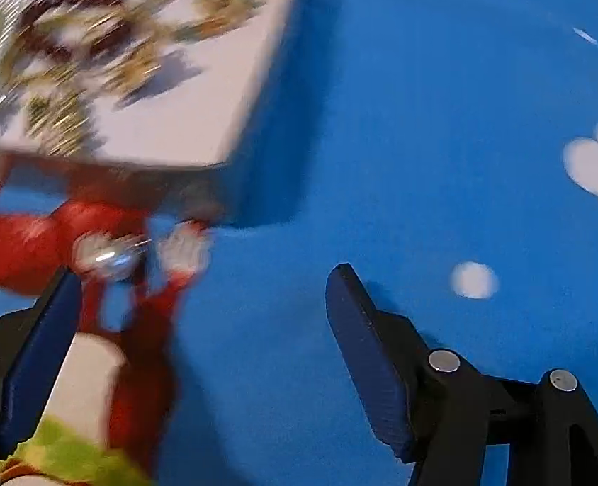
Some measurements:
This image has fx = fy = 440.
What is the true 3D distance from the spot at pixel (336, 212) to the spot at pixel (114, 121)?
Around 10.5 cm.
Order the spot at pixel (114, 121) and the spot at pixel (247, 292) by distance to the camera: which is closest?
The spot at pixel (247, 292).
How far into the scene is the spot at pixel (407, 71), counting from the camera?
Around 18.6 cm.
